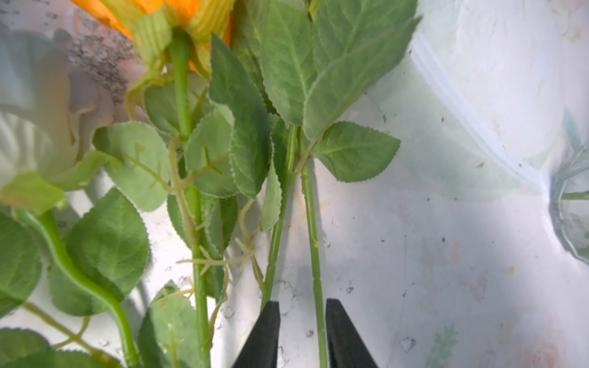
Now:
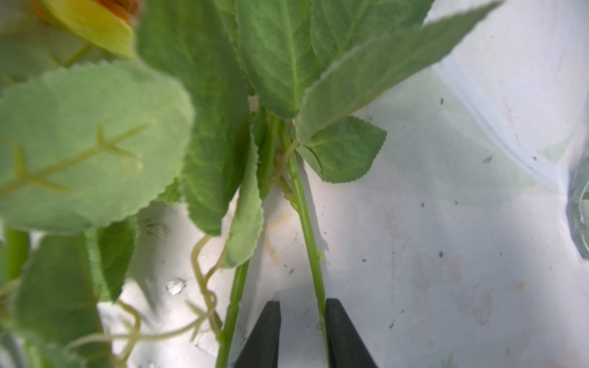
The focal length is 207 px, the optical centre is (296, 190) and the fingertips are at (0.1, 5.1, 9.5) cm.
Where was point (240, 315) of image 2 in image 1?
[276, 274]
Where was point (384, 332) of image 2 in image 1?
[398, 299]
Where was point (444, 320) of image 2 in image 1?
[446, 293]
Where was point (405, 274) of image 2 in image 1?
[415, 253]
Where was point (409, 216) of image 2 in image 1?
[417, 208]
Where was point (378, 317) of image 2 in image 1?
[393, 287]
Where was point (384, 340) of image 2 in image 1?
[398, 306]
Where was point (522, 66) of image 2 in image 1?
[507, 92]
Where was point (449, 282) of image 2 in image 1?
[450, 263]
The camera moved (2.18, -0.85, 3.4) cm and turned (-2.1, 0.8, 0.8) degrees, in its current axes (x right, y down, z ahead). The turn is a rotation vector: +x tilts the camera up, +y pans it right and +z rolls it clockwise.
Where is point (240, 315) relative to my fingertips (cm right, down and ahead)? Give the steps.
Same point in image 1: (276, 274)
Lens distortion: small
Without the rotation = (276, 274) rotated by (2.1, -0.8, -0.8) degrees = (274, 266)
Shift in y = 266 - 315 = -49 px
Pixels from centre = 266 - 190 = 76 px
Depth = (focal length · move down - pixels from centre · move ahead) / shift = (207 · (-0.85) - 76 · 3.4) / (-49) = (-175.95 - 258.4) / (-49) = -434.35 / (-49) = 8.9 cm
Right of the camera ≈ -2.4 cm
Down from the camera ≈ 5.0 cm
From the fingertips = (right, down, depth) - fingertips = (-2.4, 5.0, 8.9) - (0.1, 5.1, 9.5) = (-2.5, -0.1, -0.6) cm
Between the fingers? maybe
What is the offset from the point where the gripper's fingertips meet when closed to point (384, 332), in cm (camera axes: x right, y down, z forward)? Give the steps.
Same point in image 1: (398, 299)
Lens distortion: small
Without the rotation = (398, 299) rotated by (2.1, -0.8, -0.8) degrees = (394, 287)
Shift in y = 287 - 332 = -45 px
Pixels from centre = 287 - 190 = 97 px
Depth = (focal length · move down - pixels from centre · move ahead) / shift = (207 · (-0.85) - 97 · 3.4) / (-45) = (-175.95 - 329.8) / (-45) = -505.75 / (-45) = 11.2 cm
Right of the camera ≈ 4.7 cm
Down from the camera ≈ 7.1 cm
From the fingertips = (right, down, depth) - fingertips = (4.7, 7.1, 11.2) - (0.1, 5.1, 9.5) = (4.6, 2.0, 1.7) cm
Between the fingers? no
